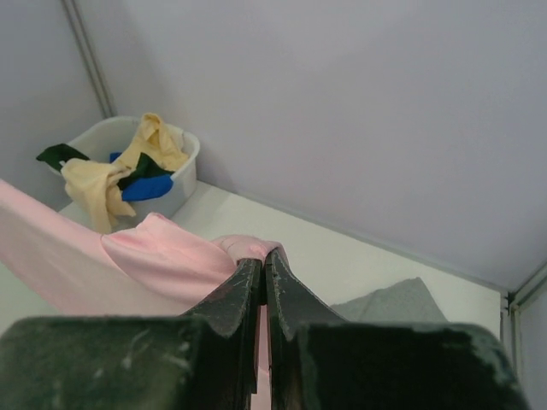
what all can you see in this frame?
gripper, cloths, white tub, white table, grey walls
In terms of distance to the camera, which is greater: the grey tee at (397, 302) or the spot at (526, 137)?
grey tee at (397, 302)
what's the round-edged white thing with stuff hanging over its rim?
a white plastic tub
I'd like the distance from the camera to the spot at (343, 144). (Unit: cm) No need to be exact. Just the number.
73
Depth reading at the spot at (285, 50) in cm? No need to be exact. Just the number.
66
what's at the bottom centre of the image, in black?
the gripper's fingers
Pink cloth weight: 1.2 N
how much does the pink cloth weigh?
The pink cloth weighs 1.2 N.
